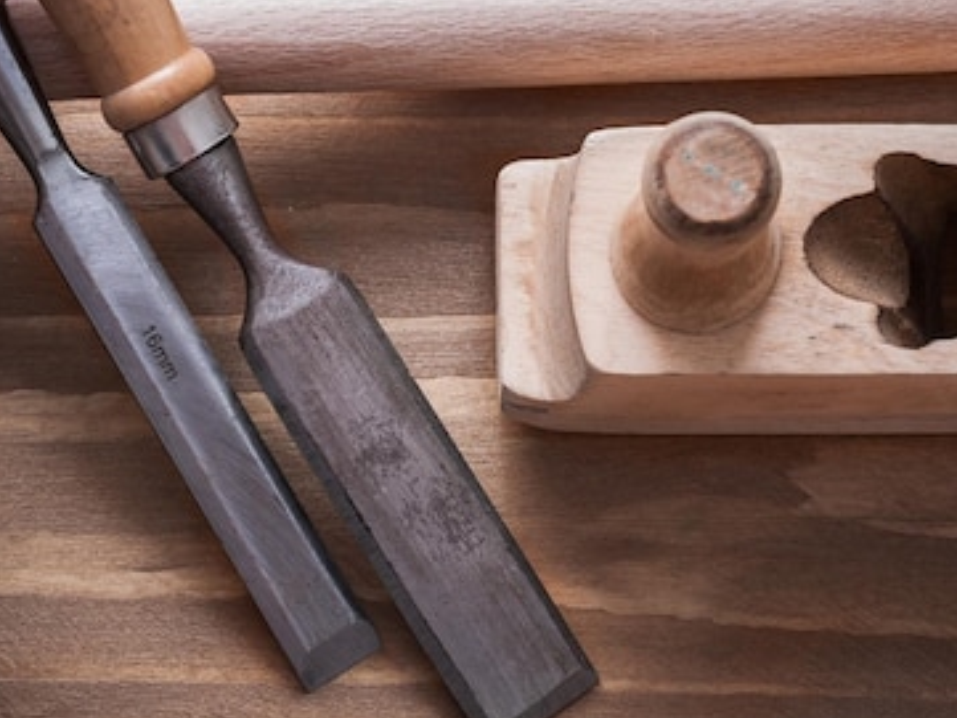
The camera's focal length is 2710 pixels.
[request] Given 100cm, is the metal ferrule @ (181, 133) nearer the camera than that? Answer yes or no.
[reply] yes
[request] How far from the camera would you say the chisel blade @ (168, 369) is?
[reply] 52.9cm
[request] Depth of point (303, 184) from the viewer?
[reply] 56.9cm
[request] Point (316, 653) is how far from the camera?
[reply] 53.3cm
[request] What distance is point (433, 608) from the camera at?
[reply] 52.8cm
